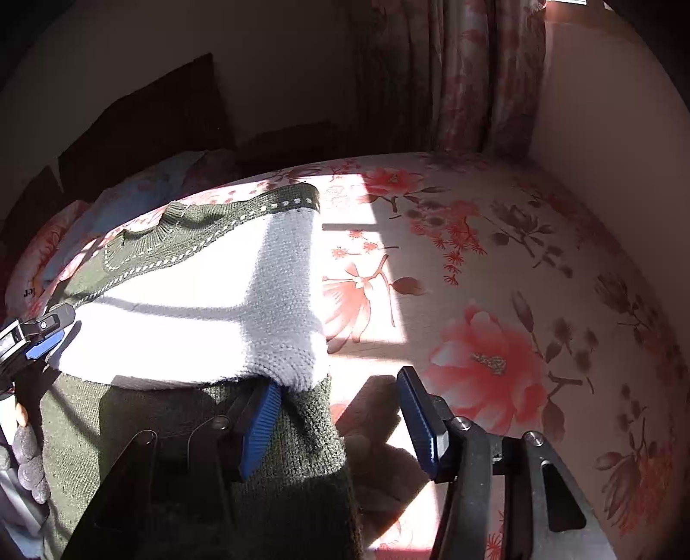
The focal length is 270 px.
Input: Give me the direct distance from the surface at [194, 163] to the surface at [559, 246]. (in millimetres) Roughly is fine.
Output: 1368 mm
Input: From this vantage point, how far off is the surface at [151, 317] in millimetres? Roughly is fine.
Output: 146 mm
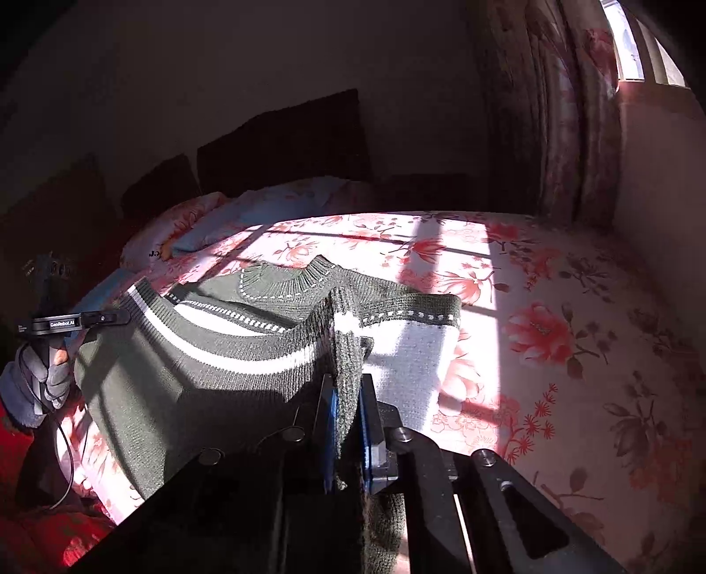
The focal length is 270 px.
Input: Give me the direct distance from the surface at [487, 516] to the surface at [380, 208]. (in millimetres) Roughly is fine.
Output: 1547 mm
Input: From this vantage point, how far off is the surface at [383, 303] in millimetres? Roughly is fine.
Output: 237 mm
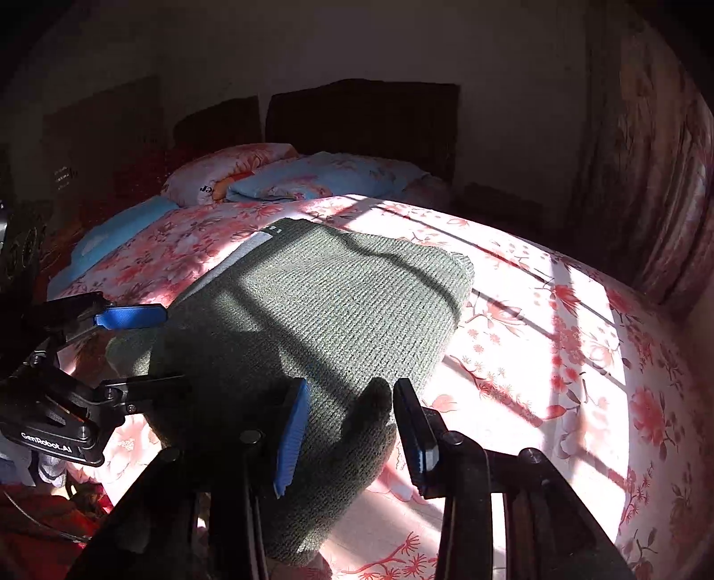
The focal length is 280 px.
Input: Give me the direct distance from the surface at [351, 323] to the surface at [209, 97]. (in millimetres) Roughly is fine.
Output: 3222 mm
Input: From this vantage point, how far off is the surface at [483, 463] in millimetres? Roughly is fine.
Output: 62 mm
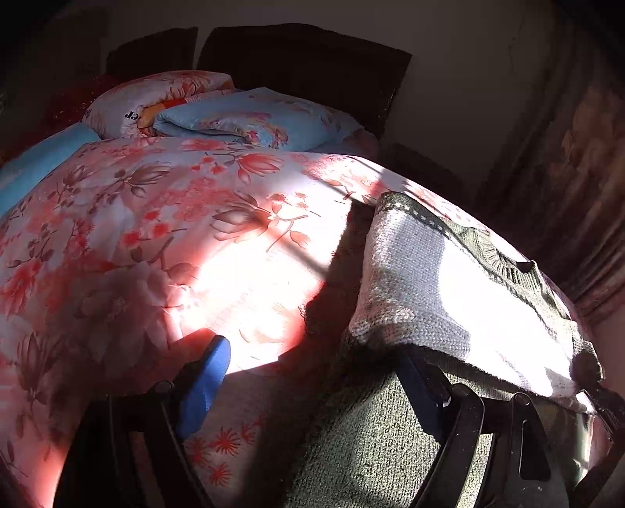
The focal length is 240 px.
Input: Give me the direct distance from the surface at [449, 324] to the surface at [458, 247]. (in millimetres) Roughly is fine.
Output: 101 mm
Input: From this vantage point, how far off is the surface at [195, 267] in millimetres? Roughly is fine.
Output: 145 mm
